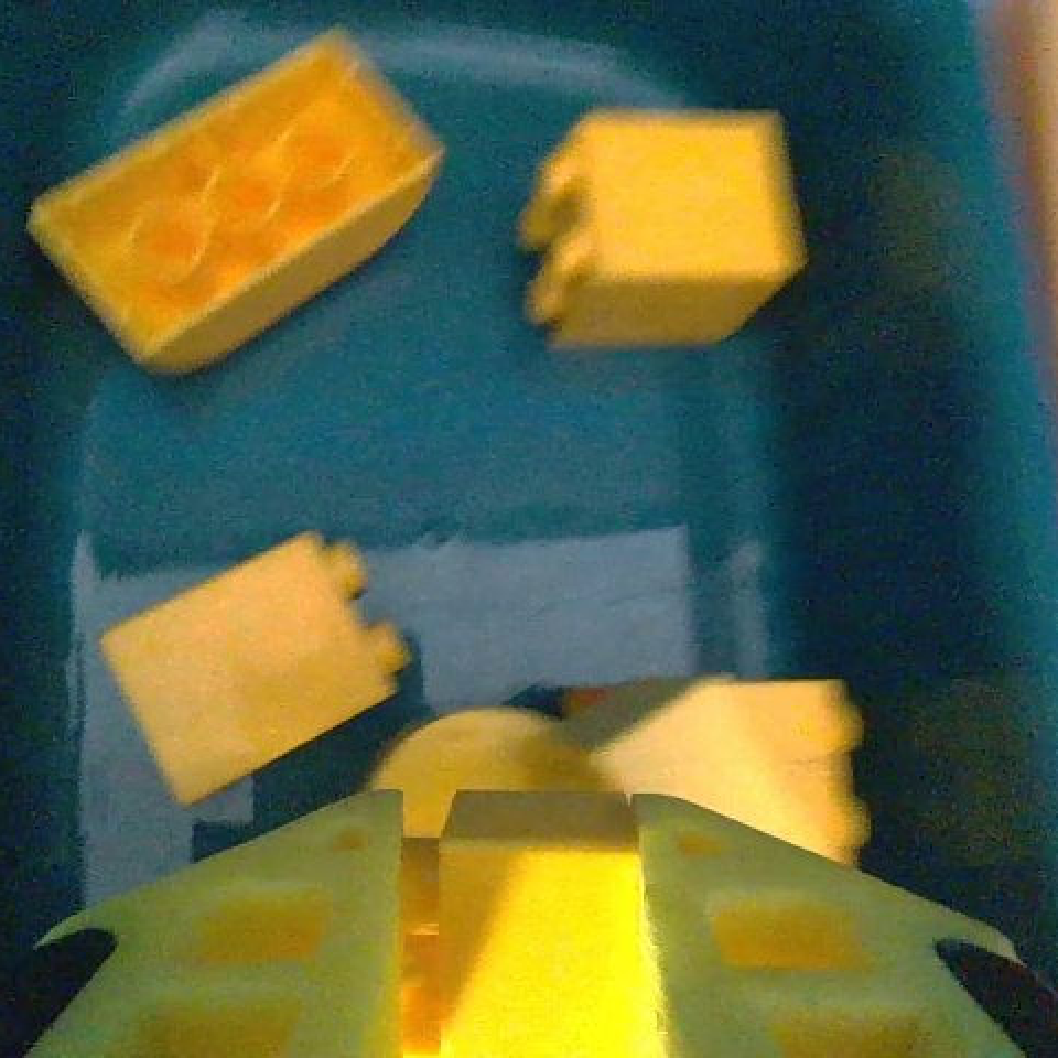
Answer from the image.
Input: If you reflected this image in a mirror held along its bottom edge, would the reflection show the yellow brick at (x=545, y=975) to the left or right of the small yellow lego at (x=252, y=662)?
A) right
B) left
Output: A) right
Input: Looking from the camera, where would a wedge on the small yellow lego at (x=252, y=662) stop it from drifting sideways into the yellow brick at (x=545, y=975), left or right?
A) right
B) left
Output: A) right
Input: To focus on the small yellow lego at (x=252, y=662) instead of the yellow brick at (x=545, y=975), should a photographer set the lens farther or nearer?
A) farther
B) nearer
Output: A) farther
Input: If they were exactly equal in size, which would fill less of the frame: the small yellow lego at (x=252, y=662) or the yellow brick at (x=545, y=975)?
A) the small yellow lego
B) the yellow brick
Output: A) the small yellow lego
Input: Plotting raw top-origin pixel (x, y) centers on a standard y-up chart, which point sits nearer the chart's bottom, the small yellow lego at (x=252, y=662) or the yellow brick at (x=545, y=975)?
A) the small yellow lego
B) the yellow brick
Output: A) the small yellow lego
